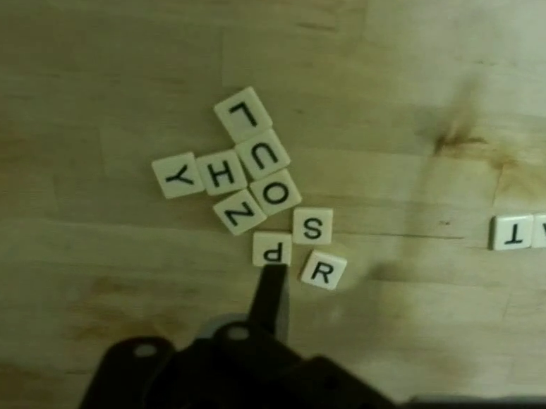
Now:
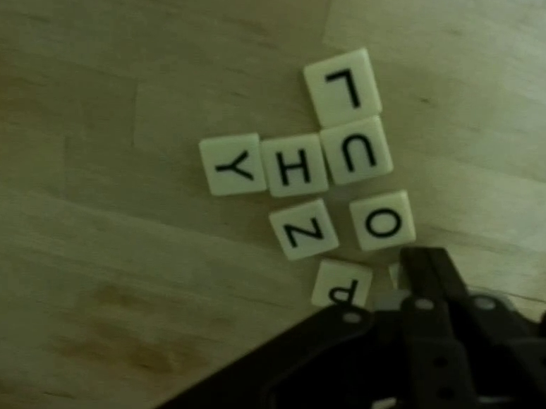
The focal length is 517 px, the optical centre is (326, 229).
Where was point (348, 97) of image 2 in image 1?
[248, 120]
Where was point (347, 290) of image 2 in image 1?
[276, 251]
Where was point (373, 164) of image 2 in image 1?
[276, 161]
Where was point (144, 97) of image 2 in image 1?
[107, 139]
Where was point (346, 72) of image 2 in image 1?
[242, 104]
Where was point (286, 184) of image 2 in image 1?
[217, 186]
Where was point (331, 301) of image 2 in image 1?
[266, 261]
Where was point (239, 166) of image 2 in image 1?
[182, 175]
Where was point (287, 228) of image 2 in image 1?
[227, 212]
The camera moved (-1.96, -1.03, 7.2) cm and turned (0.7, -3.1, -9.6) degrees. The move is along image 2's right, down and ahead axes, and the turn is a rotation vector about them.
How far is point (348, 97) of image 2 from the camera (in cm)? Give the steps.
Match in image 1: (248, 120)
Lens distortion: small
Corrected for the turn = (248, 120) rotated by (-0.7, 3.1, 9.6) degrees = (295, 118)
Parallax in x = 295 - 348 = -53 px
Pixels from centre = 295 - 326 = -31 px
Depth = (focal length * move right - pixels from centre * move ahead) / parallax = (517 * (-1.96) - (-31) * 7.2) / (-53) = (-1013.32 - (-223.2)) / (-53) = -790.12 / (-53) = 14.9 cm
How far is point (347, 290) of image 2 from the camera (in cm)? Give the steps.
Match in image 1: (276, 251)
Lens distortion: small
Corrected for the turn = (276, 251) rotated by (-0.7, 3.1, 9.6) degrees = (300, 251)
Parallax in x = 300 - 347 = -47 px
Pixels from centre = 300 - 326 = -26 px
Depth = (focal length * move right - pixels from centre * move ahead) / parallax = (517 * (-1.96) - (-26) * 7.2) / (-47) = (-1013.32 - (-187.2)) / (-47) = -826.12 / (-47) = 17.6 cm
